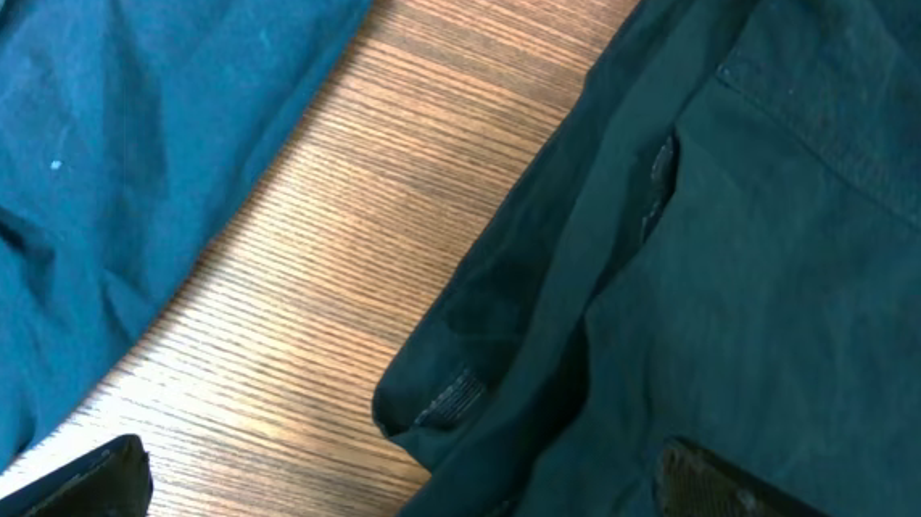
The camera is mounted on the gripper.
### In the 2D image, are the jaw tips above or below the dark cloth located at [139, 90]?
The jaw tips appear below the dark cloth located at [139, 90] in the 2D image.

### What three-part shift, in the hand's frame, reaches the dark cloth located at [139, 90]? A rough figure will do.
For the jaws to reach the dark cloth located at [139, 90], they need to travel 3 inches left, 2 inches up and 3 inches forward.

